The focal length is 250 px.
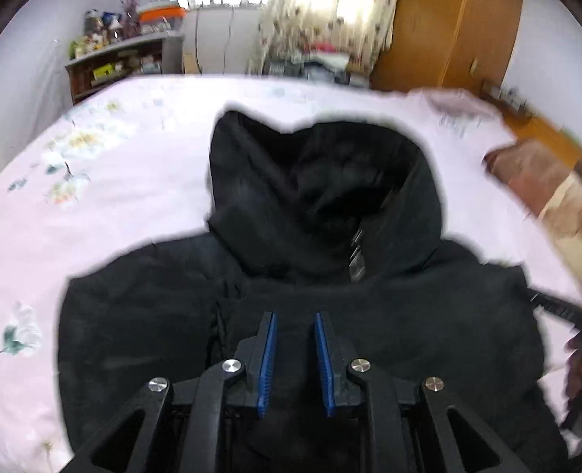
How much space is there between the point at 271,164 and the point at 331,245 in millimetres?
111

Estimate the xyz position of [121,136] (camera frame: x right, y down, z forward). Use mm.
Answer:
(-304, -187, 339)

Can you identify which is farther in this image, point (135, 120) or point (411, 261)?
point (135, 120)

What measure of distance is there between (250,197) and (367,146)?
192 millimetres

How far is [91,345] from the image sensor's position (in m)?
0.090

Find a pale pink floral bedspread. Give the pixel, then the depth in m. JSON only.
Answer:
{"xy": [119, 172], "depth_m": 0.273}

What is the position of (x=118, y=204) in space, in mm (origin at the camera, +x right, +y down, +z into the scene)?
(-202, -41, 236)

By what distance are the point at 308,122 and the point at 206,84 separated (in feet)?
1.396

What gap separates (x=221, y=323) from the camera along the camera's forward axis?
12.7cm

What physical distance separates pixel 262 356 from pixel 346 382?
0.032 m

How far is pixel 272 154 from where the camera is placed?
0.306 m

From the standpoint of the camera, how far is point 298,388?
0.099 meters

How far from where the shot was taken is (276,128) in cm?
30.0

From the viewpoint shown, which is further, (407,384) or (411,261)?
(411,261)

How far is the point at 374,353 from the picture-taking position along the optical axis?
0.120 metres

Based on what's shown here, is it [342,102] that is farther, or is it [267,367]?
[342,102]

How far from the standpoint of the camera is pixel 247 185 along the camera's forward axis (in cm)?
23.5

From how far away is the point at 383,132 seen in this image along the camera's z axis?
0.301 meters
